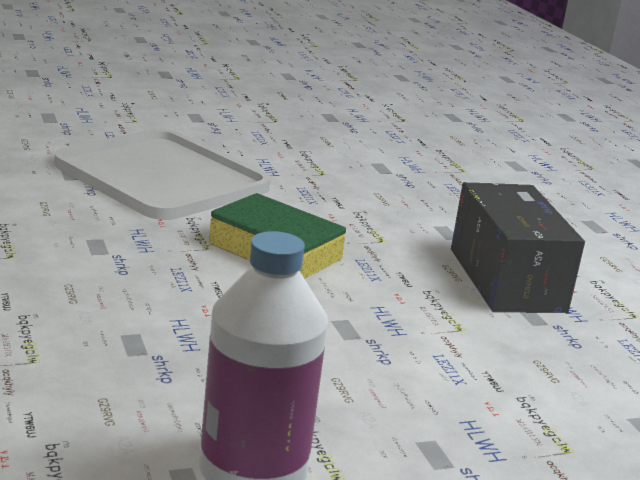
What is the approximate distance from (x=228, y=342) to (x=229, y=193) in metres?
0.445

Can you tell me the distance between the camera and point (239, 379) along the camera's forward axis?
2.063 ft

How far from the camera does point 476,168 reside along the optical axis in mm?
1234

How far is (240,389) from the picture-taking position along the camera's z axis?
0.631 metres

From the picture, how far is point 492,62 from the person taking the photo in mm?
1671

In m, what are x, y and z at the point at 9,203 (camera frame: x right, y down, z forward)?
(-0.280, -0.033, 1.005)

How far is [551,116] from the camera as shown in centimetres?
144.9

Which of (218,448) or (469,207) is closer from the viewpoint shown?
(218,448)

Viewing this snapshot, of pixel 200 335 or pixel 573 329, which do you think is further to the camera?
pixel 573 329

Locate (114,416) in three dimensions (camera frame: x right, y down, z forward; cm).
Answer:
(-13.3, 11.4, 72.1)

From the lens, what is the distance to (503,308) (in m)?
0.918

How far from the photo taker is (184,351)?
31.70 inches

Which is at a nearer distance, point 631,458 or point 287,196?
point 631,458

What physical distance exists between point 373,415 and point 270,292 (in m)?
0.175

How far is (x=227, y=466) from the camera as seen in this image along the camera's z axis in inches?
25.77

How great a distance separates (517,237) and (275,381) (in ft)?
1.096

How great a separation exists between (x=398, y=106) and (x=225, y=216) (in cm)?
51.4
